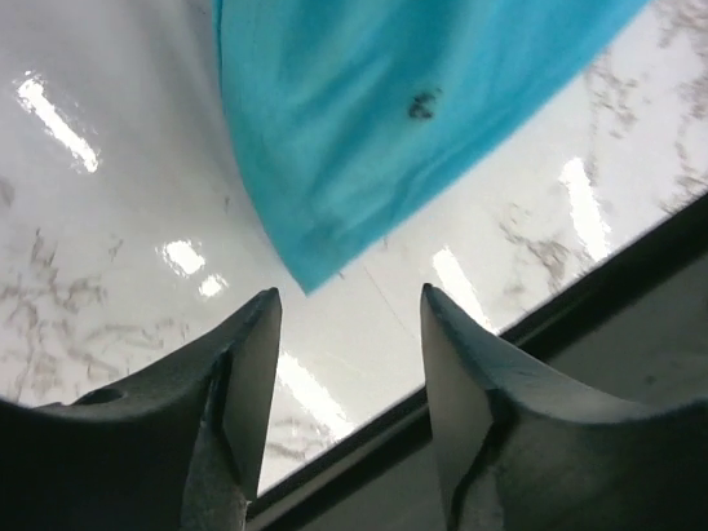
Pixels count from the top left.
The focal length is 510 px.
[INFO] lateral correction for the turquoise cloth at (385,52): Right.
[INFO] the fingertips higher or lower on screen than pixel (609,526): Higher.
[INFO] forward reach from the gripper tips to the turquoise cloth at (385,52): 0.065 metres.
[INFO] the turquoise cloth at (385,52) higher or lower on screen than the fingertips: Higher.
